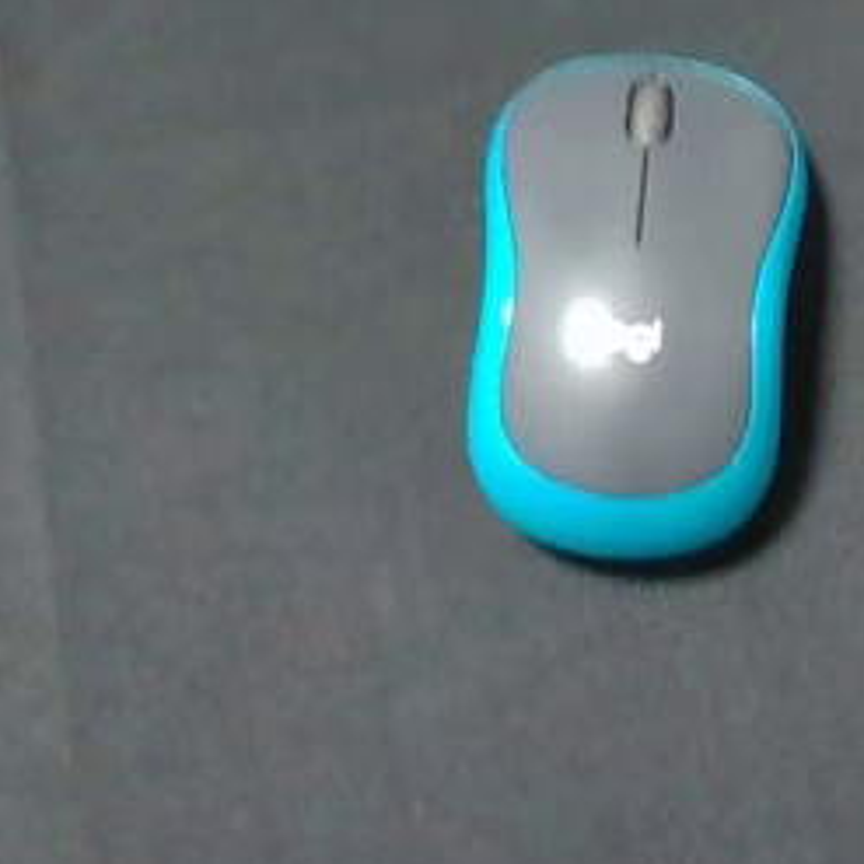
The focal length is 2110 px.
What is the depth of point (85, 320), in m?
0.382
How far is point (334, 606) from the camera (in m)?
0.365
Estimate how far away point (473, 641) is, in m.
0.364
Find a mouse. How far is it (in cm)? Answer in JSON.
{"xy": [648, 173], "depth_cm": 36.3}
